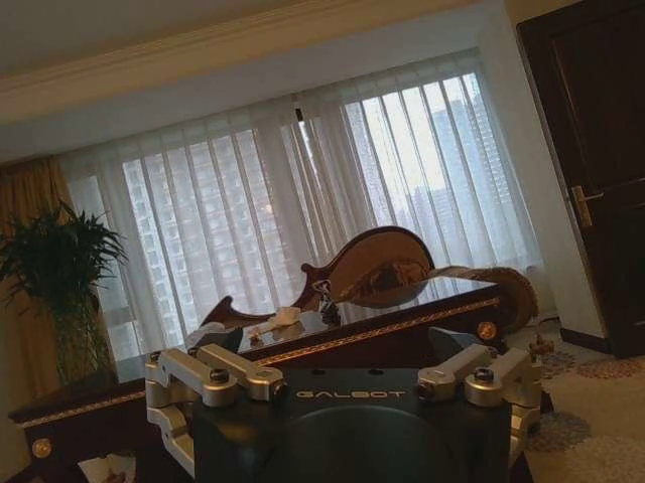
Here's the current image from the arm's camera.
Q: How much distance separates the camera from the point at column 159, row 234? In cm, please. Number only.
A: 319.9
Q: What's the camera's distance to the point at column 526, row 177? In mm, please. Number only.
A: 2641
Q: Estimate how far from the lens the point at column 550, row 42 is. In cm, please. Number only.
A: 221.9
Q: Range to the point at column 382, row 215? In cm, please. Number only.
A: 324.8
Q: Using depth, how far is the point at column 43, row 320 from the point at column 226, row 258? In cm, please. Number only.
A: 145.3
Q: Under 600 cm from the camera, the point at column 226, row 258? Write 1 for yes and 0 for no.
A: 1
